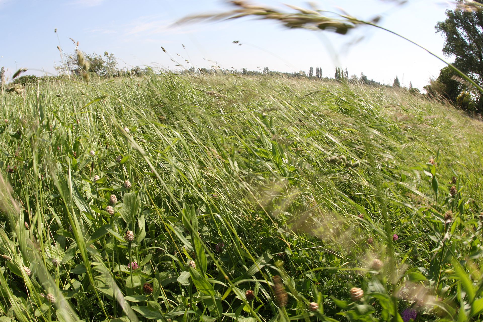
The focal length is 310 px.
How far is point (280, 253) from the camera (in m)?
0.611
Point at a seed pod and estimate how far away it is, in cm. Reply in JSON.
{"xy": [279, 291], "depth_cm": 41.8}
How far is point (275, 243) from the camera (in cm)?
62.3
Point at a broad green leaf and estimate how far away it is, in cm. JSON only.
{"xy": [201, 282], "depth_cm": 44.3}
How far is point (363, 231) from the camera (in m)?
0.609
